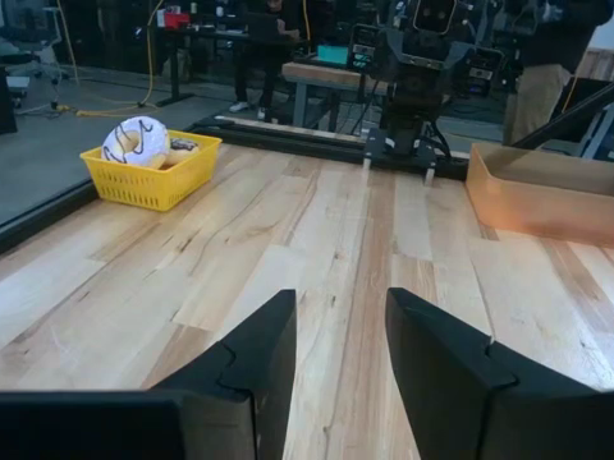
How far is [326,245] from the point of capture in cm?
46.3

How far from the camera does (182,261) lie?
40.7 cm

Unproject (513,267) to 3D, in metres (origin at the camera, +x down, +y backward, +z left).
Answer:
(0.042, -0.458, -0.230)

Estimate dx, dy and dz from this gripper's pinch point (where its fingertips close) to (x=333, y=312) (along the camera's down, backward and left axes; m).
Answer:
(0.051, -0.250, -0.012)

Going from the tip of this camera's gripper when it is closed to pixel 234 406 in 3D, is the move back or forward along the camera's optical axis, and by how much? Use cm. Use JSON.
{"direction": "back", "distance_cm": 6.2}

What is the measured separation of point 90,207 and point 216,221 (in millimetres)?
151

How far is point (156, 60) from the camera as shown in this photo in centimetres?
483.4

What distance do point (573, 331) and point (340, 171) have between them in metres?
0.415

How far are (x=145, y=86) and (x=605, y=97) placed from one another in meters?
5.060

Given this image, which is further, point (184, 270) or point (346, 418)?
point (184, 270)

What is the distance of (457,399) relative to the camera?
0.222ft

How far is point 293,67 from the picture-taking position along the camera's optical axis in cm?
200.7

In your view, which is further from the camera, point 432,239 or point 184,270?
point 432,239

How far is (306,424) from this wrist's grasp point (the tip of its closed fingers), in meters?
0.180

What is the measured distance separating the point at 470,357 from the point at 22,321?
349mm

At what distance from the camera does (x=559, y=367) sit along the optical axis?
1.062 ft

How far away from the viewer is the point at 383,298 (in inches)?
15.10

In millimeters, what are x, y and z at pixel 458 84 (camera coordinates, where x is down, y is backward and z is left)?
(-178, -506, -185)

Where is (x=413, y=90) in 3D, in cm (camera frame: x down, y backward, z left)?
(-21.3, -63.1, -16.2)

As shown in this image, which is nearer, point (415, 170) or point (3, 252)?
point (3, 252)

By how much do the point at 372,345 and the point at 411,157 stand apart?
18.21 inches

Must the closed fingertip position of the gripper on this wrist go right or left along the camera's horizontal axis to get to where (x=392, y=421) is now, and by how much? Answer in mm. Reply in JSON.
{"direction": "right", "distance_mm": 45}

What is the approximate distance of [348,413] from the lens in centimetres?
26.7

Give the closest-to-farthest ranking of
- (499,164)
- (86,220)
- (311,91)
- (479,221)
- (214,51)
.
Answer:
(86,220), (479,221), (499,164), (311,91), (214,51)

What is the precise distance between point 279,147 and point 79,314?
0.501 metres

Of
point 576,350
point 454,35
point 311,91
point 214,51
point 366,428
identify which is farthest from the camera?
point 214,51

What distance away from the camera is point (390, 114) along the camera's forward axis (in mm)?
694
